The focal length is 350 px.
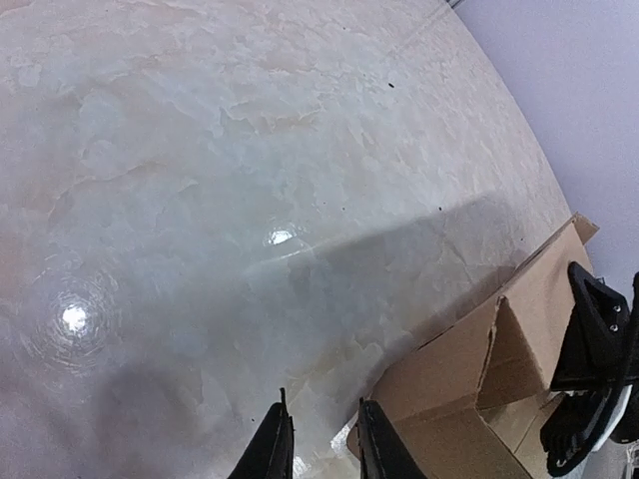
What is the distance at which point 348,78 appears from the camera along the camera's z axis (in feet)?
0.905

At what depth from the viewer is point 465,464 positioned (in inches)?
4.46

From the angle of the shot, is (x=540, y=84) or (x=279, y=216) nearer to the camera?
(x=279, y=216)

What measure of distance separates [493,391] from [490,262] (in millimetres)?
189

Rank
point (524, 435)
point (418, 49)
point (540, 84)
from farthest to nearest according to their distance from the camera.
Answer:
point (540, 84), point (418, 49), point (524, 435)

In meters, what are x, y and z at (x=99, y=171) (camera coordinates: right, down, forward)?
(-0.103, -0.032, 0.140)

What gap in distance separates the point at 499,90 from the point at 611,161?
11.11 inches

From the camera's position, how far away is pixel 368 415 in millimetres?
81

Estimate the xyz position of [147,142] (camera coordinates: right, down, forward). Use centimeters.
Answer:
(-8.7, -4.9, 15.9)

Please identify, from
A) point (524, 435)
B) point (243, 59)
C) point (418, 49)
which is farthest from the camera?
point (418, 49)

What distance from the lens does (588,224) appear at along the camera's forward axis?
0.280 meters

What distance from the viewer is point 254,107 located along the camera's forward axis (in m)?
0.206

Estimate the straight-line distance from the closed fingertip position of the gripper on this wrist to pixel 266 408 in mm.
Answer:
67

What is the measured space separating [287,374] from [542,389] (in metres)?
0.120

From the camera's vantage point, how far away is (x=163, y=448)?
0.117 meters

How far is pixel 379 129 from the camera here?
0.896ft

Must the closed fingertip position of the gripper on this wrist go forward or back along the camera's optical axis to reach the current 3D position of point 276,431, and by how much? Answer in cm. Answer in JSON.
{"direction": "back", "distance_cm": 1.9}

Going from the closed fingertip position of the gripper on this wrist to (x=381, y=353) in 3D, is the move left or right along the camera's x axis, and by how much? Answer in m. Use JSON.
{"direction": "right", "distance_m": 0.035}

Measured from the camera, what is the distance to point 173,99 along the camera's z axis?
0.175 meters

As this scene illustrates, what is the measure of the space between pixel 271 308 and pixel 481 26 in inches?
32.26

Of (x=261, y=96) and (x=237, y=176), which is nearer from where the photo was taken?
(x=237, y=176)

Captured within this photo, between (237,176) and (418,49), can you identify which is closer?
(237,176)

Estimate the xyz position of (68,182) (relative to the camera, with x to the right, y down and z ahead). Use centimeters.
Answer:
(-11.4, -2.6, 13.0)

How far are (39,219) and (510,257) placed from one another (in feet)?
1.275

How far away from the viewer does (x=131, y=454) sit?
10.9 cm

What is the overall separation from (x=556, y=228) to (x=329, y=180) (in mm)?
450

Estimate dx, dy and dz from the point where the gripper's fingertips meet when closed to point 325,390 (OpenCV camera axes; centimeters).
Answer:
(0.2, 2.6, 7.5)
